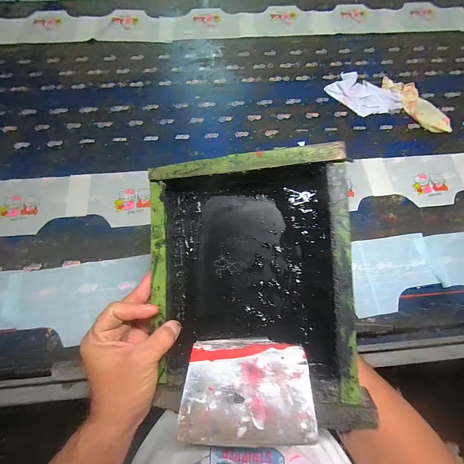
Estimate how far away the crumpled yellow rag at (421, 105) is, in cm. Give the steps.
Edges: (386, 76), (443, 132)
Physical size ≈ 21.3 cm
Size in pixels = √((443 - 386)² + (132 - 76)²) = 80 px
Focal length ≈ 250 px
Distance from the camera = focal length × physical size / size in pixels = 250 × 21.3 / 80 = 66.6 cm
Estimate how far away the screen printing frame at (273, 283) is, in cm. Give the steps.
Edges: (330, 142), (330, 429)
Physical size ≈ 33.4 cm
Size in pixels = 429 - 142 = 287 px
Distance from the camera = focal length × physical size / size in pixels = 250 × 33.4 / 287 = 29.1 cm
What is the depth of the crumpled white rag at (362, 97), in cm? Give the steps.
Edges: (333, 82), (393, 113)
Physical size ≈ 18.0 cm
Size in pixels = √((393 - 333)² + (113 - 82)²) = 68 px
Distance from the camera = focal length × physical size / size in pixels = 250 × 18.0 / 68 = 66.2 cm
